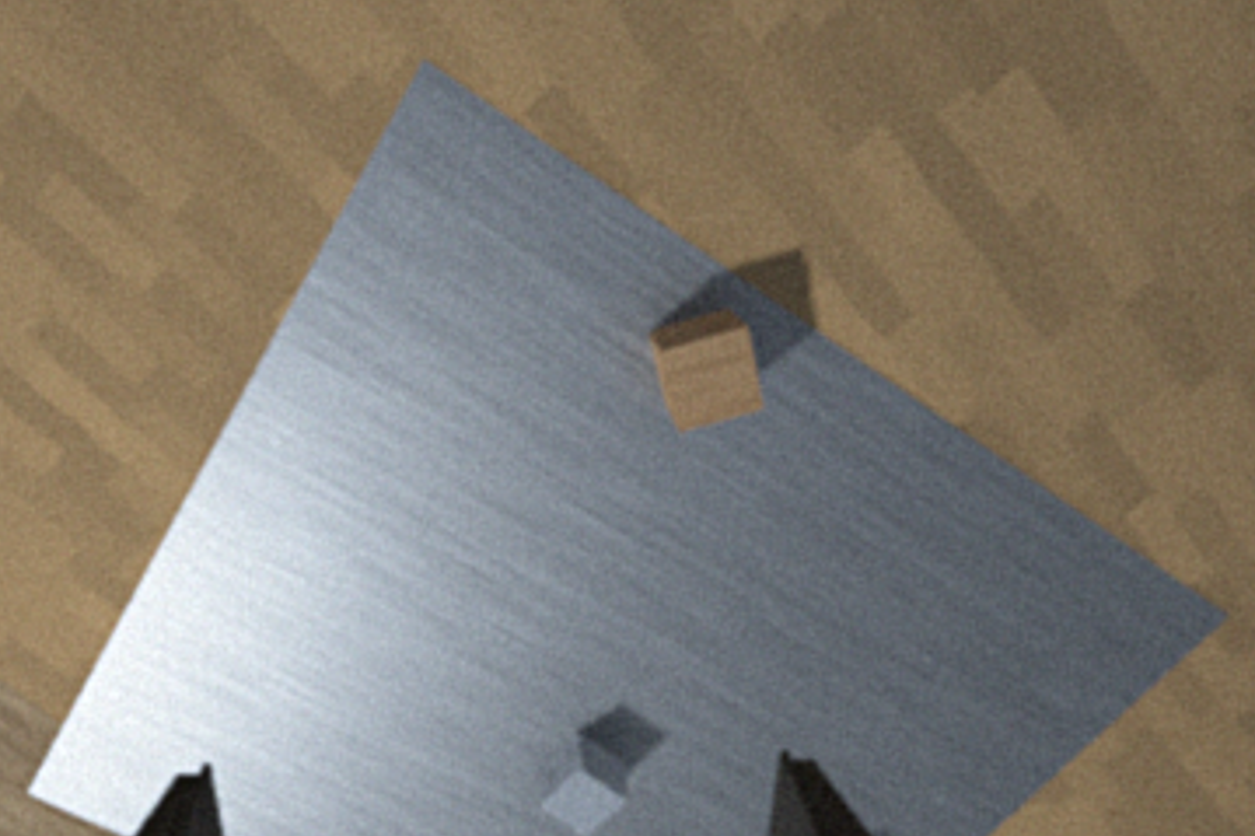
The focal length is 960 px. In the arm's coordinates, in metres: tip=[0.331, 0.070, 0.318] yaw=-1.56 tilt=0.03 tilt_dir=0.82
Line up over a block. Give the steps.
Block: at (707, 369)
Going straight down, the gripper lands at: (503, 289)
Offset right in the image ≈ 0.084 m
Offset up in the image ≈ -0.027 m
Image right, in the arm's axes = (cos(yaw), sin(yaw)) = (cos(-1.56), sin(-1.56)) = (0.011, -1.000)
Image up, in the arm's axes = (-sin(yaw), cos(yaw)) = (1.000, 0.011)
Move = offset right × image right + offset up × image up = 0.084 × (0.011, -1.000) + (-0.027) × (1.000, 0.011) = (-0.026, -0.084) m
New position = tip + move = (0.331, 0.070) + (-0.026, -0.084) = (0.305, -0.014) m
Distance to move = √((-0.026)² + (-0.084)²) = 0.088 m
Lined up before the move (within 0.02 m)? 0.088 ≥ 0.02, so no
